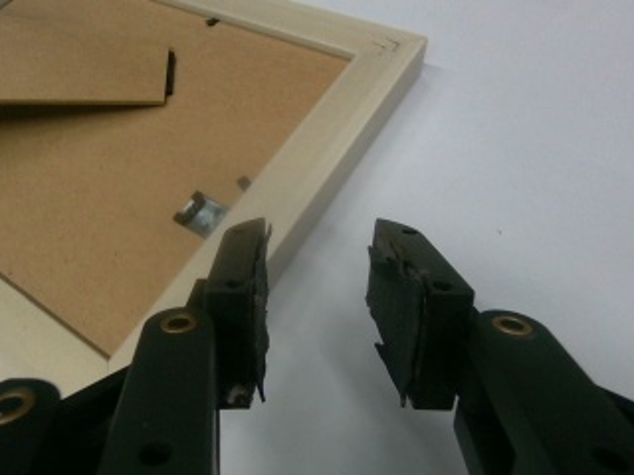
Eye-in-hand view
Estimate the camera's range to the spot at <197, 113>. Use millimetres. 176 millimetres.
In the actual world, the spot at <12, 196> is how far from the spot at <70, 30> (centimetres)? 8.5 centimetres.
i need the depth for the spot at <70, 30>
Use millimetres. 187 millimetres.
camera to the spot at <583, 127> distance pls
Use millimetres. 186 millimetres.
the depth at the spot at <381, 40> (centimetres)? 19.0 centimetres.
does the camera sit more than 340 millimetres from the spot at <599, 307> No.
